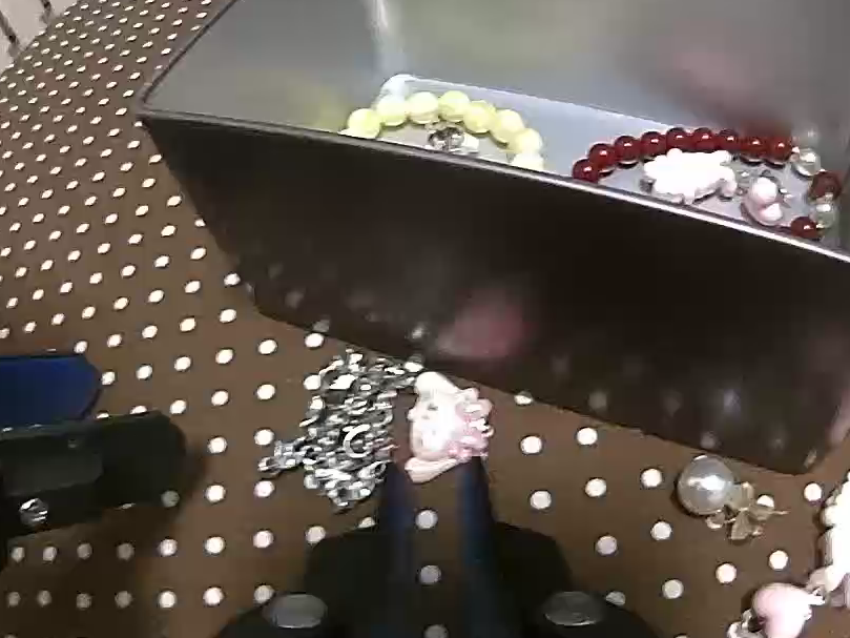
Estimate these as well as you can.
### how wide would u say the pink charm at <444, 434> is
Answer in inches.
0.7

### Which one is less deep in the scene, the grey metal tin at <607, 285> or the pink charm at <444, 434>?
grey metal tin

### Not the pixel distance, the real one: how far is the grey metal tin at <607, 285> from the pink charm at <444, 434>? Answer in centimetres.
5.4

